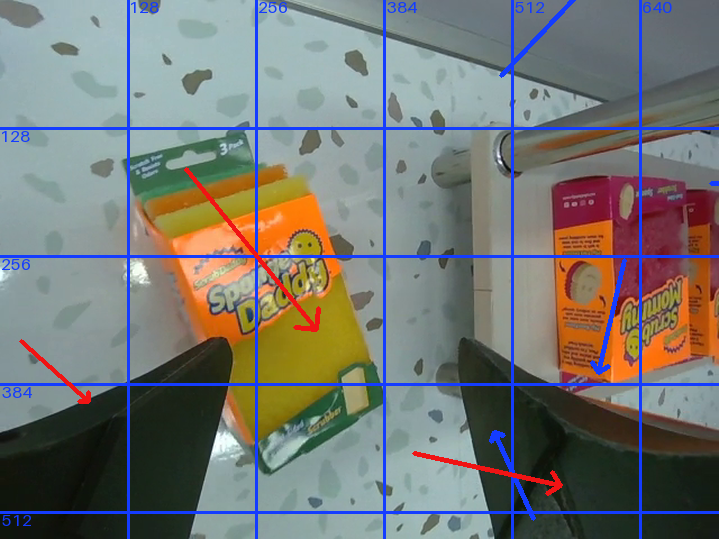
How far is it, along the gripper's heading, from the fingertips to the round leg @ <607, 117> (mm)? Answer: The round leg @ <607, 117> is 123 mm ahead.
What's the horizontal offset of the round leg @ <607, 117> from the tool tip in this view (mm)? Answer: 130 mm to the right to line up with the round leg @ <607, 117>.
